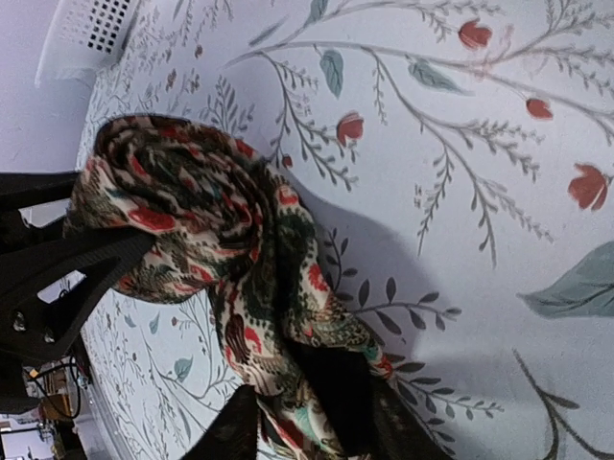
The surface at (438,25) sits 8.6 cm from the camera.
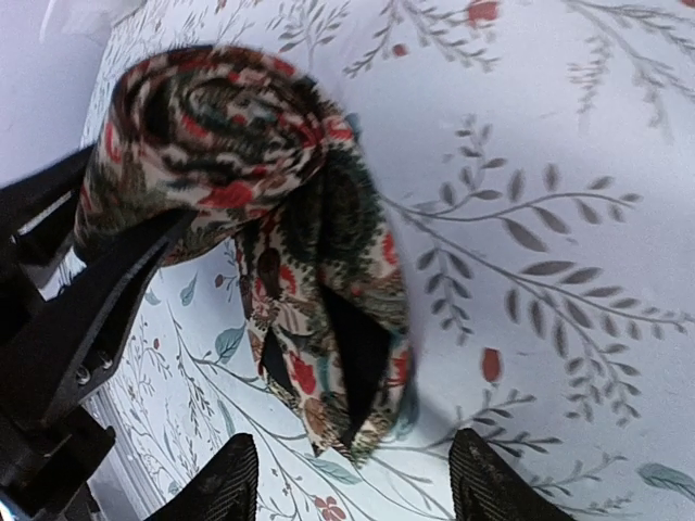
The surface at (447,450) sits 9.8 cm from the camera.
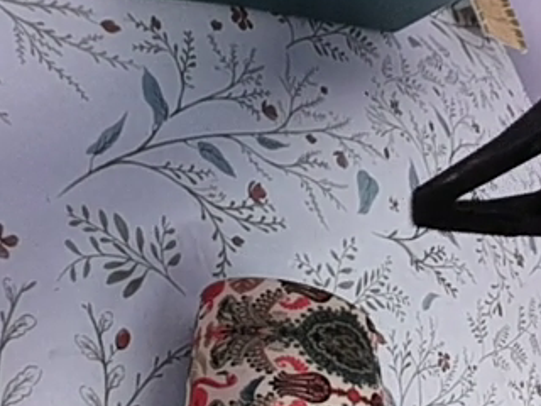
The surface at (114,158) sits 22.7 cm from the camera.
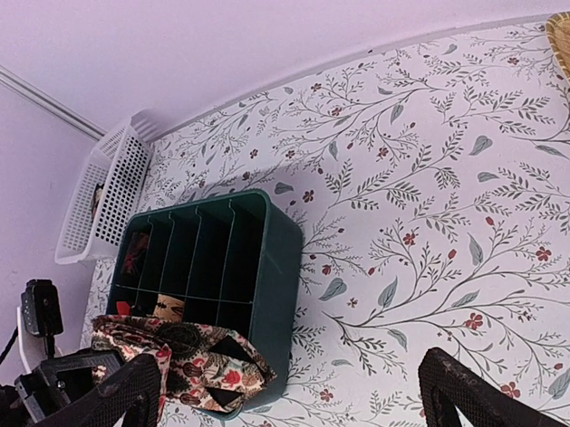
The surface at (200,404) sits 20.8 cm from the camera.
